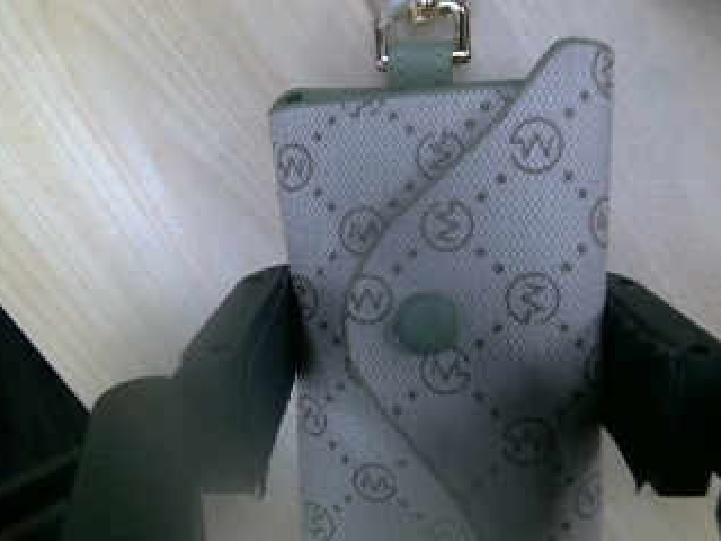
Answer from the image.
point (388,28) depth (from camera): 0.083 metres
the grey key pouch @ (442,280) z distance from camera: 0.075 metres
the metal clasp @ (422,34) distance to camera: 0.084 metres
farther item, point (704,118) vs point (203,136): point (203,136)
the metal clasp @ (422,34) / point (12,206) distance: 0.120 metres
range to point (12,206): 0.137 metres
point (478,321) camera range: 0.075 metres
